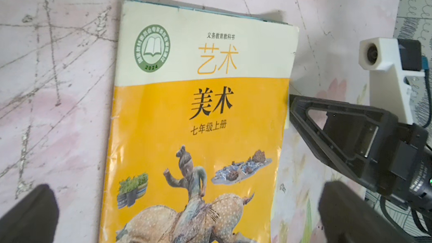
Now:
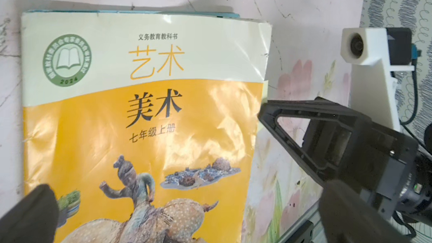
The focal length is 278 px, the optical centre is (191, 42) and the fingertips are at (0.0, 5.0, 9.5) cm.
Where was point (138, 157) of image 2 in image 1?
[196, 150]
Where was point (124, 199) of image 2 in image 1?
[181, 190]
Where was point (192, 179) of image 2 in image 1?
[236, 173]
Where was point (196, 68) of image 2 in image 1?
[246, 69]
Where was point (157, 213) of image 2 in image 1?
[207, 208]
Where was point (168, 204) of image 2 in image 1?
[215, 200]
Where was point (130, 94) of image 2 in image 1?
[195, 88]
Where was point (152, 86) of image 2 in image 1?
[213, 82]
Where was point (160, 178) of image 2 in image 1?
[212, 173]
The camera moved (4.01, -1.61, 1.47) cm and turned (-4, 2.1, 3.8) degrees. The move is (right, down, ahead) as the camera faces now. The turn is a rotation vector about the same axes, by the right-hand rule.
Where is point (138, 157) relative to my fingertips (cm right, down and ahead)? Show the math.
Same point in image 1: (196, 150)
Lens distortion: small
With the camera's turn undone = (196, 150) rotated by (4, -2.1, -3.8) degrees = (192, 128)
Shift in x = 192 - 138 = 54 px
Pixels from centre = 192 - 191 = 1 px
Depth = (focal length · move right - pixels from centre · move ahead) / shift = (278 · 4.01 - 1 · 1.47) / 54 = (1114.78 - 1.47) / 54 = 1113.31 / 54 = 20.6 cm
Right of the camera ≈ -3.9 cm
Down from the camera ≈ 8.0 cm
From the fingertips = (right, down, depth) - fingertips = (-3.9, 8.0, 20.6) - (0.0, 5.0, 9.5) = (-3.9, 3.0, 11.1) cm
Is that point where the fingertips would close? no
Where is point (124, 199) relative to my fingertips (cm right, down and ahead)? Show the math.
Same point in image 1: (181, 190)
Lens distortion: small
With the camera's turn undone = (181, 190) rotated by (4, -2.1, -3.8) degrees = (180, 167)
Shift in x = 180 - 124 = 56 px
Pixels from centre = 180 - 191 = -11 px
Depth = (focal length · move right - pixels from centre · move ahead) / shift = (278 · 4.01 - (-11) · 1.47) / 56 = (1114.78 - (-16.17)) / 56 = 1130.95 / 56 = 20.2 cm
Right of the camera ≈ -4.9 cm
Down from the camera ≈ 10.7 cm
From the fingertips = (right, down, depth) - fingertips = (-4.9, 10.7, 20.2) - (0.0, 5.0, 9.5) = (-4.9, 5.7, 10.7) cm
Is that point where the fingertips would close? no
